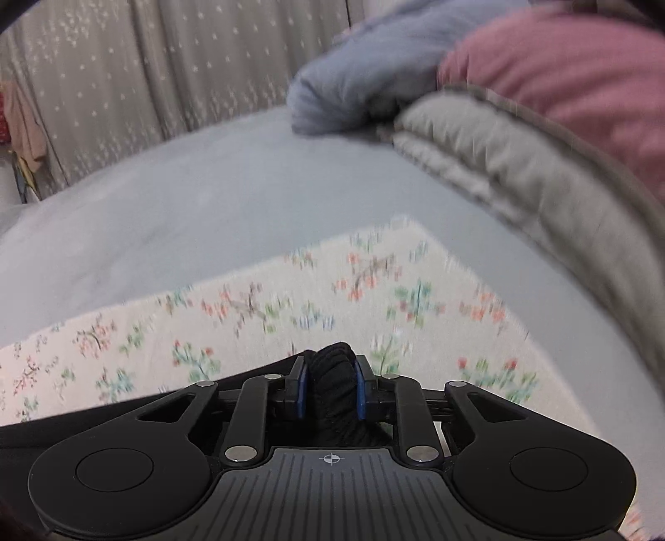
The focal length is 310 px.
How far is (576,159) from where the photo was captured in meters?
0.169

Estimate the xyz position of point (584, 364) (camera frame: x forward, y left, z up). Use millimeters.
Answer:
(152, -160, -48)

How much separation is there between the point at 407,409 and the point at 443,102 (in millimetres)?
372

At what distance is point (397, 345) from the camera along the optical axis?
18.4cm

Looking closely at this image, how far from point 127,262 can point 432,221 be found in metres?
0.332

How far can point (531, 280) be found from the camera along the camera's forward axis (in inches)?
8.21

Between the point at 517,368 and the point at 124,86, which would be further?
the point at 124,86

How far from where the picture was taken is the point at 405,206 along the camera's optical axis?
0.297m

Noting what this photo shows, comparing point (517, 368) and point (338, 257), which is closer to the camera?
point (517, 368)

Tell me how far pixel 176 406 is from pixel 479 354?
16.1 centimetres

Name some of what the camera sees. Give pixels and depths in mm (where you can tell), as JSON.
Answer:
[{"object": "garment", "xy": [83, 420]}, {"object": "grey bed cover", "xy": [187, 200], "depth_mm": 388}, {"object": "pink pillow", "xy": [561, 75], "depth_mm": 143}, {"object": "black pants", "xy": [333, 366], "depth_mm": 140}, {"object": "floral cloth", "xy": [374, 291], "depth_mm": 218}, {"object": "grey quilt", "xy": [520, 167], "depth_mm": 221}]

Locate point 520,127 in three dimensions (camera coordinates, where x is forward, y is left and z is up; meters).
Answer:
(0.218, -0.164, 0.146)

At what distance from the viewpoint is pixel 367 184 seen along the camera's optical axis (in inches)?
13.38

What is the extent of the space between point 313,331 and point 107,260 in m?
0.302

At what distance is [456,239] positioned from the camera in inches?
9.93

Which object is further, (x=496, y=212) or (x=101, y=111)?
(x=101, y=111)

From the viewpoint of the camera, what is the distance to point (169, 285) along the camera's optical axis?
0.255 m

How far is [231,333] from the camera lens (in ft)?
0.674
